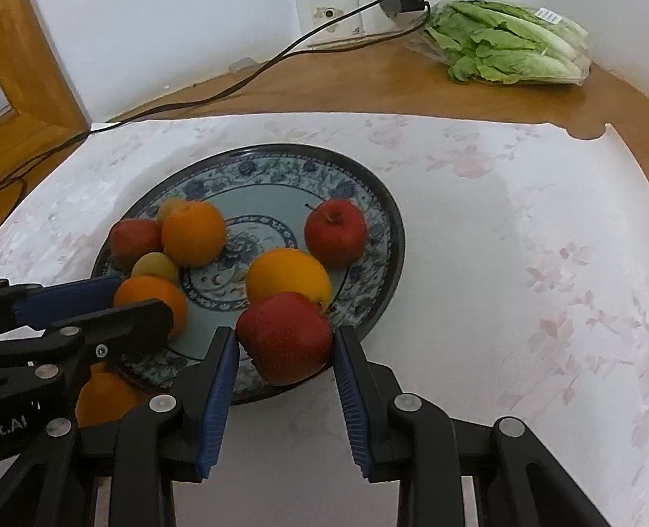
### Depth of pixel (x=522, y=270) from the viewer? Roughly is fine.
around 16 cm

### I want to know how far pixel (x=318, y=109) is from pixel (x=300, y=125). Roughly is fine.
around 4 cm

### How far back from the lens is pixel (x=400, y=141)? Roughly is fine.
around 25 cm

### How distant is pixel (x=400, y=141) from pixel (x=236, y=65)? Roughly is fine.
around 30 cm

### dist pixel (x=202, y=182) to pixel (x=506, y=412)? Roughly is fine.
around 22 cm

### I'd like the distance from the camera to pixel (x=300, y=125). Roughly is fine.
around 29 cm

